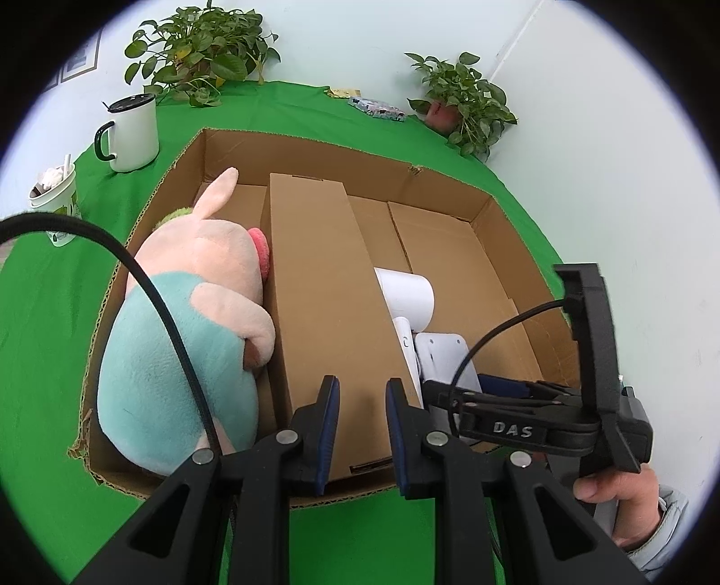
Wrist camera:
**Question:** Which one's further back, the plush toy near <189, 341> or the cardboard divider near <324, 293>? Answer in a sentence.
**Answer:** When the plush toy near <189, 341> and the cardboard divider near <324, 293> are compared by camera distance, the farther is the cardboard divider.

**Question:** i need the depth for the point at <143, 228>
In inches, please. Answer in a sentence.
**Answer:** Looking through the camera, the point at <143, 228> is about 6 in away.

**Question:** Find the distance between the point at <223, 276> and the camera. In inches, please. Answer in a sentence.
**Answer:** The estimated depth of the point at <223, 276> from the camera is 5 in.

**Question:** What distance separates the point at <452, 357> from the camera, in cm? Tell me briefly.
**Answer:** The point at <452, 357> sits 23 cm from the camera.

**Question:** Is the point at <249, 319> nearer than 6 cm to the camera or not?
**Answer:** No

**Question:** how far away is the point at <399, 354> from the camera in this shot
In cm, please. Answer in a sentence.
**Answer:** Along the camera's viewing axis, the point at <399, 354> is 18 cm out.

